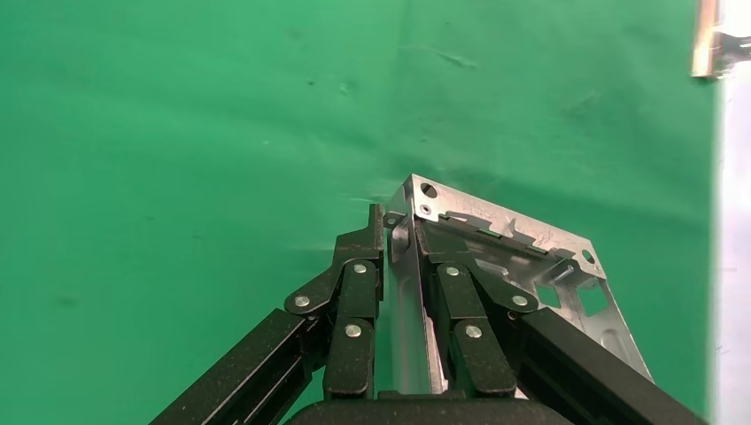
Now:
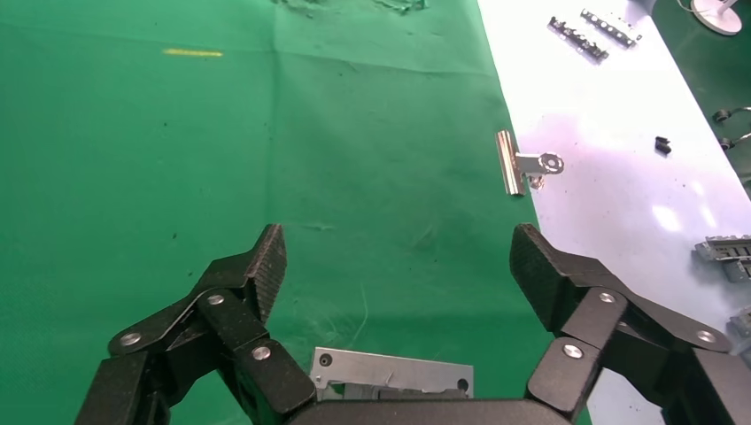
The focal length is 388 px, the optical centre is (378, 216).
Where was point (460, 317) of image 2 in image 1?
[605, 204]
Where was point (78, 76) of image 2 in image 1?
out of view
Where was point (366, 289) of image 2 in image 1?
[503, 147]
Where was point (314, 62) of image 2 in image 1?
out of view
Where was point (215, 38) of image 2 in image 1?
out of view
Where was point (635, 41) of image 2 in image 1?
out of view
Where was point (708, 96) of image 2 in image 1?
out of view
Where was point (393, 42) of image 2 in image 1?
out of view
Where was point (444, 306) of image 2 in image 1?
[588, 188]
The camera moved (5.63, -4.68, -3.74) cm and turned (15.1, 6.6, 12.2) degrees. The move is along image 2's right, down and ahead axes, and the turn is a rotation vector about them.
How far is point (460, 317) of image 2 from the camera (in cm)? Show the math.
Same point in image 1: (605, 204)
Lens distortion: small
Corrected for the turn = (605, 204) rotated by (-15.1, -6.6, -12.2) degrees = (554, 263)
Parallax in x = 554 - 460 = 94 px
Pixels from centre = 554 - 378 = 176 px
Depth = (focal length * move right - pixels from centre * move ahead) / parallax = (388 * 5.63 - 176 * (-3.74)) / 94 = (2184.44 - (-658.24)) / 94 = 2842.68 / 94 = 30.2 cm
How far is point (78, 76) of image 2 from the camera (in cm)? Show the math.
Same point in image 1: out of view, so can't triangulate
Estimated depth ≈ 33.4 cm
